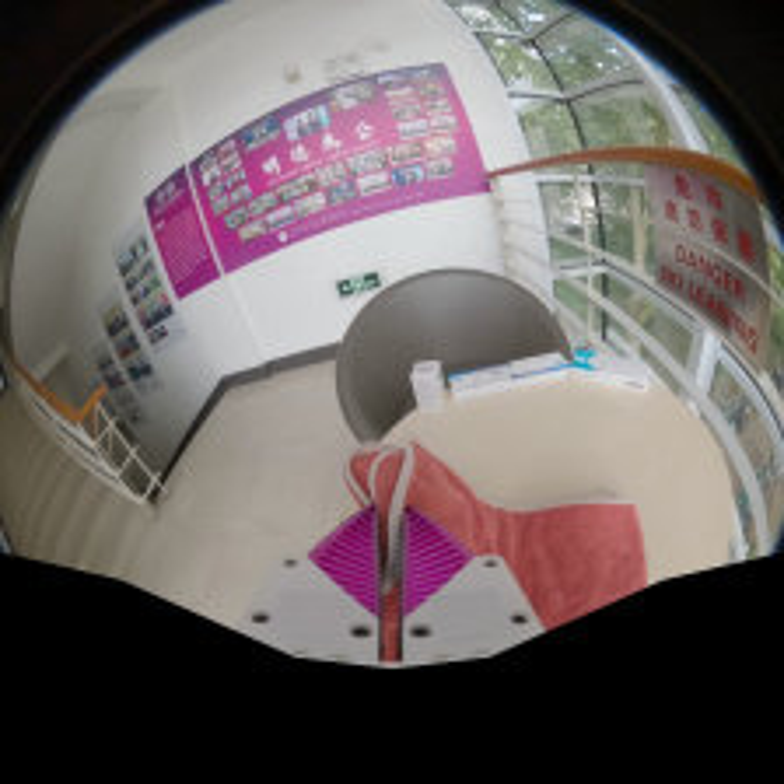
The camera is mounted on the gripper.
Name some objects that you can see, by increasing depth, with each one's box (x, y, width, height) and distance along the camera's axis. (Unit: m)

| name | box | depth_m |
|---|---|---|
| white toothpaste box | [570, 354, 81, 38] | 0.418 |
| small white box | [410, 360, 34, 53] | 0.496 |
| white toothpaste box | [511, 354, 59, 34] | 0.503 |
| white toothpaste box | [448, 364, 66, 38] | 0.518 |
| gray chair | [336, 270, 234, 171] | 1.089 |
| purple wall poster | [189, 63, 301, 210] | 1.605 |
| purple wall poster | [144, 168, 76, 133] | 2.110 |
| green exit sign | [336, 273, 46, 25] | 2.262 |

